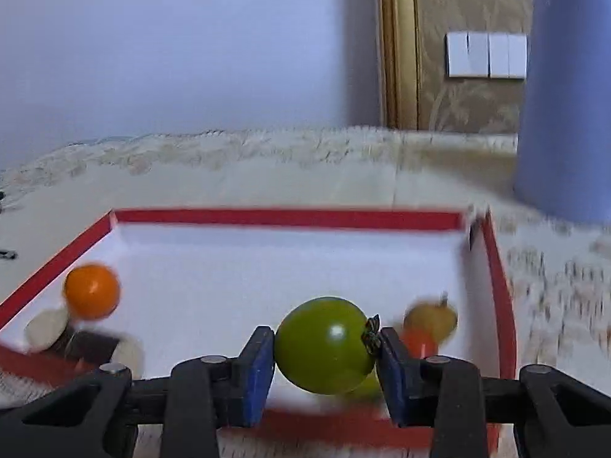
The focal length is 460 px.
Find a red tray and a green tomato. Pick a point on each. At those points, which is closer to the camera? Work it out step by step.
Red tray: at (281, 218), depth ≈ 35.2 cm
Green tomato: at (324, 344), depth ≈ 12.9 cm
Compare the depths: 12.9 < 35.2
Closer: green tomato
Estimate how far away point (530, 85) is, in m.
0.387
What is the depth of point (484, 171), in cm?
49.8
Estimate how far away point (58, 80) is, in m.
0.978
